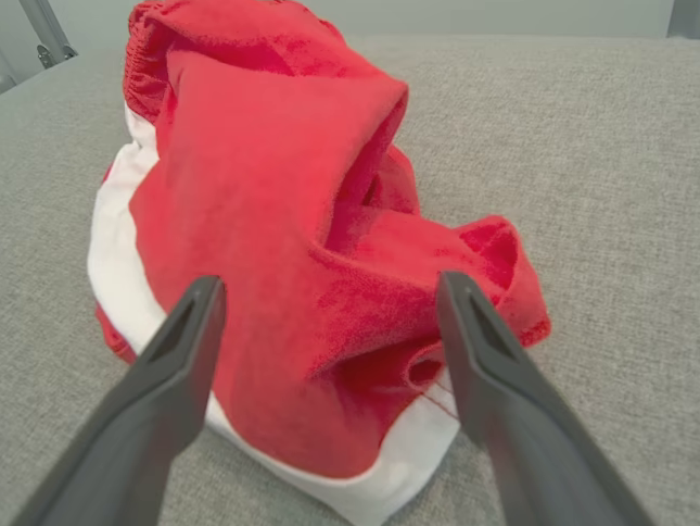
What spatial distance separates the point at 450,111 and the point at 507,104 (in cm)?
2.7

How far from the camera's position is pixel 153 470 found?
2.85 inches

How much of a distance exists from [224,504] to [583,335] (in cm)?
11.7

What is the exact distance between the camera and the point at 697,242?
186 mm

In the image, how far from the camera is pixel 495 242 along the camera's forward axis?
0.15 m

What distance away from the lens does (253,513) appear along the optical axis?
148 mm

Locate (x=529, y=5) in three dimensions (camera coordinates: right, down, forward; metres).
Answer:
(0.204, -0.294, 0.615)

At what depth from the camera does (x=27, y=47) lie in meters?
0.95

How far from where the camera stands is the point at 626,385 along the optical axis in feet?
0.50

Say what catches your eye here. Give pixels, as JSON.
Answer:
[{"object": "garment", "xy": [280, 217]}]

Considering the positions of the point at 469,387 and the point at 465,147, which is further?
the point at 465,147

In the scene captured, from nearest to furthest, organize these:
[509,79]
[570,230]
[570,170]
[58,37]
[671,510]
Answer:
[671,510], [570,230], [570,170], [509,79], [58,37]

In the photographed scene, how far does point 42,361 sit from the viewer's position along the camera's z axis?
202 mm

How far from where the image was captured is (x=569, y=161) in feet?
0.75

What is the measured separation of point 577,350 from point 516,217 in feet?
0.20

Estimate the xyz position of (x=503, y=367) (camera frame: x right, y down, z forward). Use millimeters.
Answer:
(23, 16, 85)

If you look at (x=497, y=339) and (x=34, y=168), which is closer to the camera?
(x=497, y=339)

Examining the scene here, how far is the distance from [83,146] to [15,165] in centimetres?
4.8
